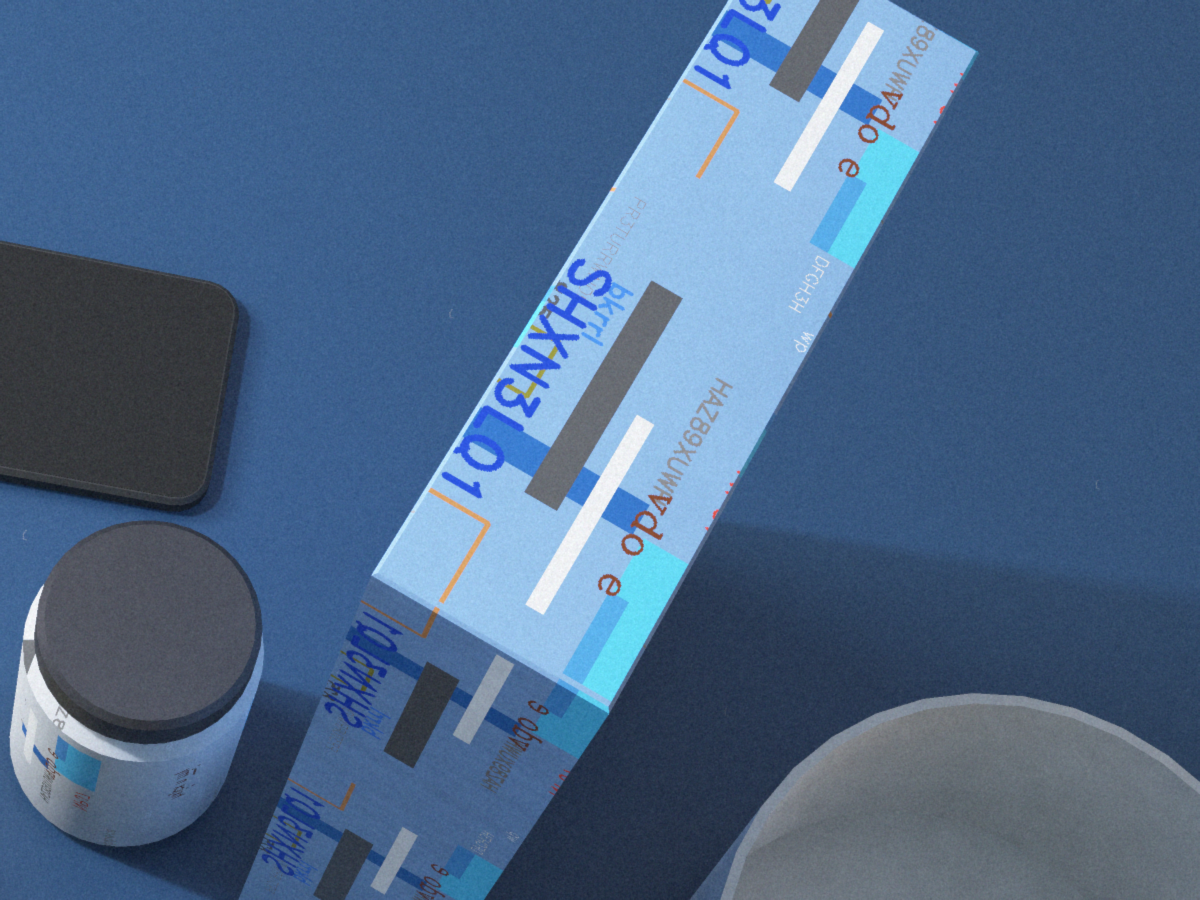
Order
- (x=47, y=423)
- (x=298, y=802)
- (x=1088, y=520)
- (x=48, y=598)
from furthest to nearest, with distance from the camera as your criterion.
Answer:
(x=1088, y=520), (x=47, y=423), (x=48, y=598), (x=298, y=802)

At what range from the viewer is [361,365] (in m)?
0.943

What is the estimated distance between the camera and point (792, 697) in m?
0.929

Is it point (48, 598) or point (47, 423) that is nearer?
point (48, 598)

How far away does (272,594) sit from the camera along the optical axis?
906mm

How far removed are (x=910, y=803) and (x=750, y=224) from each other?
1.065 feet

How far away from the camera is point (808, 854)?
905 millimetres

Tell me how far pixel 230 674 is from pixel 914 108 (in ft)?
0.814

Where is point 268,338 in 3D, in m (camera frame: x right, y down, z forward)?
(-0.103, -0.035, 0.940)

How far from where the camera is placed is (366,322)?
950mm

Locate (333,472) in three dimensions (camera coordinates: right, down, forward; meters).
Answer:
(-0.082, 0.007, 0.926)

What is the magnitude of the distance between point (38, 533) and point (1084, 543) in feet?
1.088

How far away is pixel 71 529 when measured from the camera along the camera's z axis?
900 mm

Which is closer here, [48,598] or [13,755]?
[48,598]

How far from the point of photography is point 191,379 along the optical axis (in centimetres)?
91.9

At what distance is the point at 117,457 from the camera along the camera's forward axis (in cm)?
90.4

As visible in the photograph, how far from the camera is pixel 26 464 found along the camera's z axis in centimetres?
89.6

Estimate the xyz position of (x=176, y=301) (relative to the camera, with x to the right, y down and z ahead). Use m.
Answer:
(-0.130, -0.046, 0.929)

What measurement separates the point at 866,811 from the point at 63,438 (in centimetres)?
26.6

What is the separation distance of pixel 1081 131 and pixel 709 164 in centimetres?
43.3

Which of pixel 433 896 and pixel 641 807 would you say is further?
pixel 641 807

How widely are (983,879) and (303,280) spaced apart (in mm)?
280

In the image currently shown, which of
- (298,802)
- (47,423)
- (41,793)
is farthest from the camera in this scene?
(47,423)
